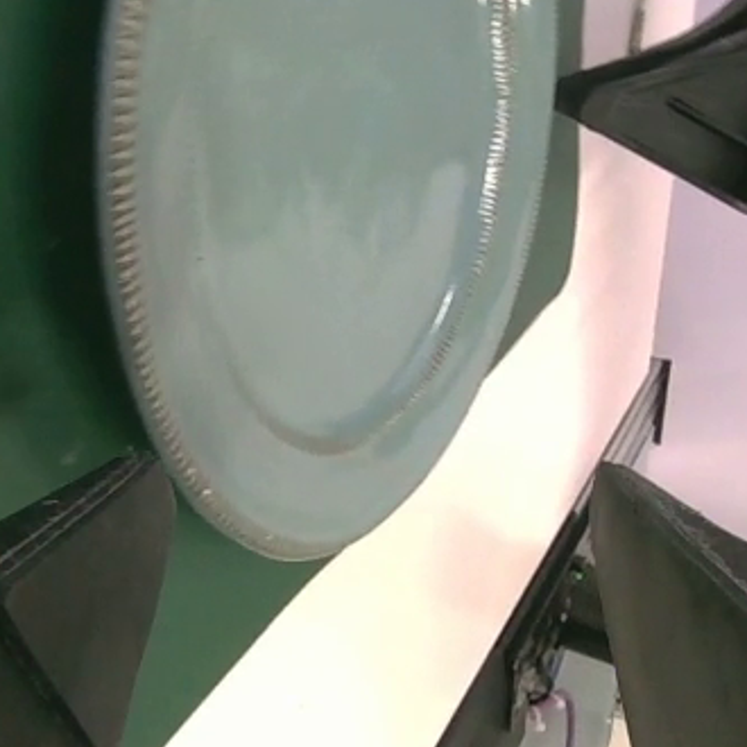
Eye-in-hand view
Straight-line distance, gripper fingertips to the plate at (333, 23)?
about 4.8 inches

